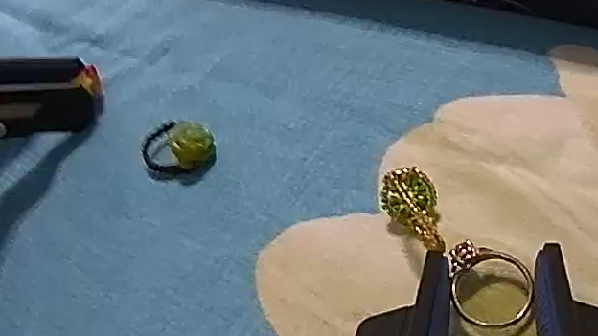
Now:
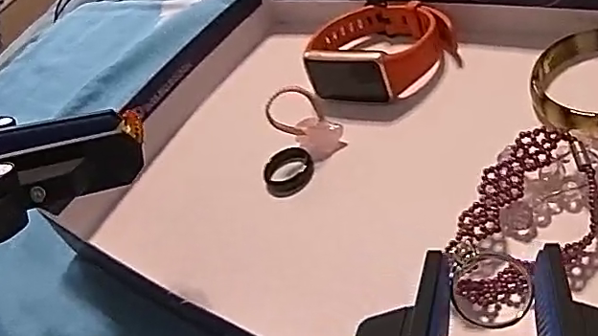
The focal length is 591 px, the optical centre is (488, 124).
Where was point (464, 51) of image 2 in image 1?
out of view
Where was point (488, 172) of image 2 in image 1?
out of view
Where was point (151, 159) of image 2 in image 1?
out of view
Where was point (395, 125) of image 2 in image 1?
out of view
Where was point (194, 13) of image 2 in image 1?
out of view
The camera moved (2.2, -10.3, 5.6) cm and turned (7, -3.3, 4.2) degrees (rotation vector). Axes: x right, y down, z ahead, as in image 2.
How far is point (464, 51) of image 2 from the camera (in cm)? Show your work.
Same point in image 1: out of view, so can't triangulate
Depth ~ 27.9 cm
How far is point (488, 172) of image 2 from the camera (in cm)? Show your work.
Same point in image 1: out of view, so can't triangulate
Depth ~ 20.1 cm
